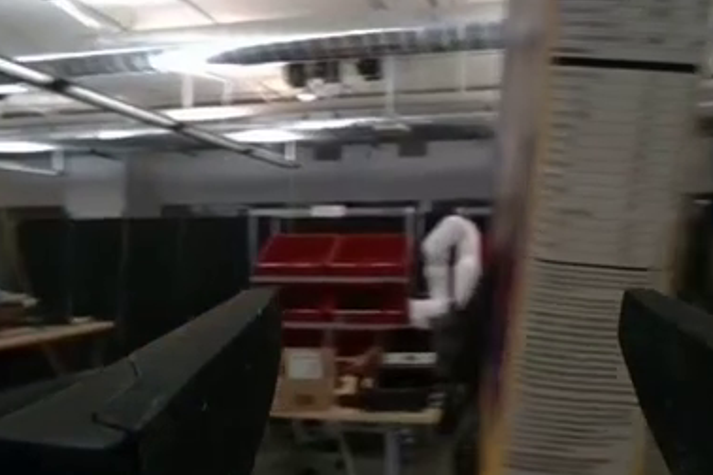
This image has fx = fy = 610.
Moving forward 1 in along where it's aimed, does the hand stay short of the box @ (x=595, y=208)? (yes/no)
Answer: Yes
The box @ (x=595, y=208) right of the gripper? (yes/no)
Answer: Yes
